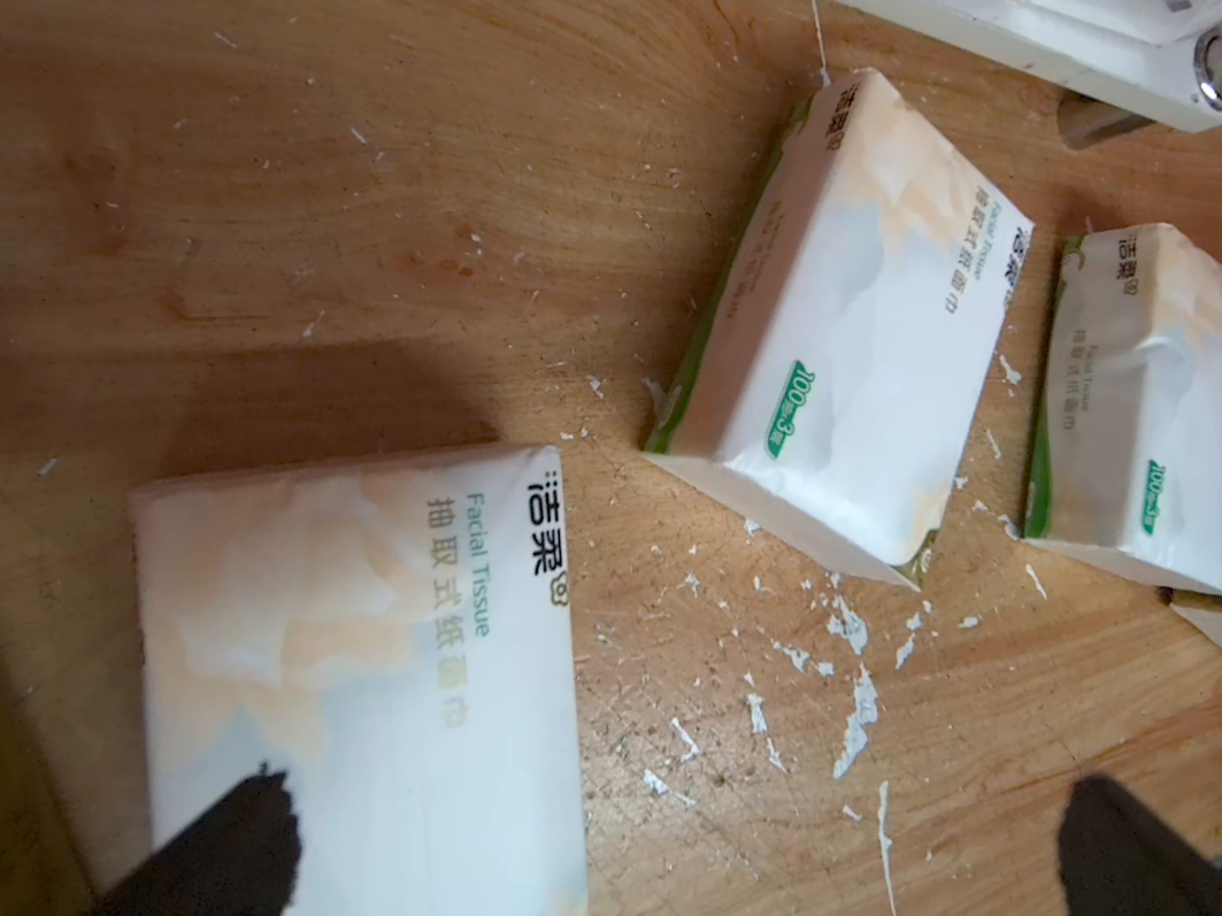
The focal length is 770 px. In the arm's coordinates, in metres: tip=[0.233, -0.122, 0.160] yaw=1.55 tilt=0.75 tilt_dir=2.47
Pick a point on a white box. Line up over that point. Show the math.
White box: at (351, 593)
Where the gripper would land: (469, 656)
Offset right in the image ≈ -0.025 m
Offset up in the image ≈ 0.014 m
Image right, in the arm's axes = (cos(yaw), sin(yaw)) = (cos(1.55), sin(1.55)) = (0.021, 1.000)
Image up, in the arm's axes = (-sin(yaw), cos(yaw)) = (-1.000, 0.021)
Move = offset right × image right + offset up × image up = -0.025 × (0.021, 1.000) + 0.014 × (-1.000, 0.021) = (-0.015, -0.025) m
Target = tip + move = (0.233, -0.122) + (-0.015, -0.025) = (0.218, -0.147) m
Length of the move = √((-0.015)² + (-0.025)²) = 0.029 m
Already lined up (within 0.02 m)? 0.029 ≥ 0.02, so no
